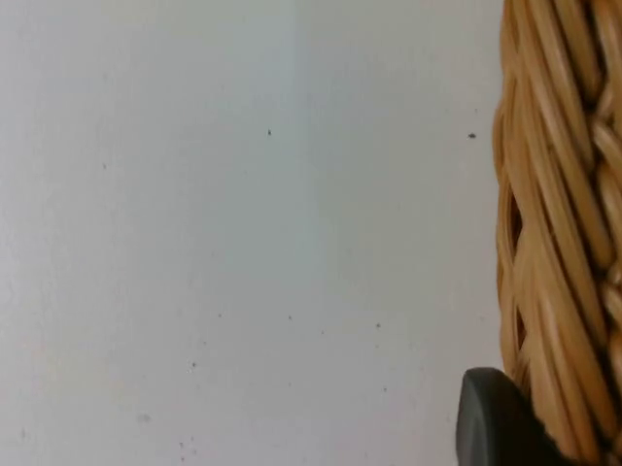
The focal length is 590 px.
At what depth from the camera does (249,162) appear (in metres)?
0.15

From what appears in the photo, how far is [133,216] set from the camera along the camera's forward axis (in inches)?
5.83

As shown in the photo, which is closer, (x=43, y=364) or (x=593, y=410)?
(x=593, y=410)

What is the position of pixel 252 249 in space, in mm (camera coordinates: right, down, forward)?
(-16, 1, 148)

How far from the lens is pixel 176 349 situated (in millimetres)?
150

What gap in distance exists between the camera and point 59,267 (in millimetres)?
148

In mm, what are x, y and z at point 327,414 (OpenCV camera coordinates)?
(3, 43, 150)

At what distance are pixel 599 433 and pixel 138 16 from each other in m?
0.13

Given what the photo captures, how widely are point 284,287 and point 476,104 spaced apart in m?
0.07

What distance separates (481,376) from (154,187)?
8.8 cm

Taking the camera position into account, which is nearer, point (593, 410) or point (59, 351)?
point (593, 410)

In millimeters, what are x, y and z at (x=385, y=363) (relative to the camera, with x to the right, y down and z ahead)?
(18, 30, 149)

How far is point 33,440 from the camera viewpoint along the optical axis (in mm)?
150

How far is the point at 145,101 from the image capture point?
5.66 inches

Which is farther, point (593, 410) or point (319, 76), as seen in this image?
point (319, 76)

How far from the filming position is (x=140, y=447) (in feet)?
0.49

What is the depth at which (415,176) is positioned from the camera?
0.15m

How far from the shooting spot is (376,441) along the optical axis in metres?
0.15

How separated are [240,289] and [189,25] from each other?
0.07m

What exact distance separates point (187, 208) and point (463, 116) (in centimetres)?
7.1

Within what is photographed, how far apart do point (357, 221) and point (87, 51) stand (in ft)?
0.25
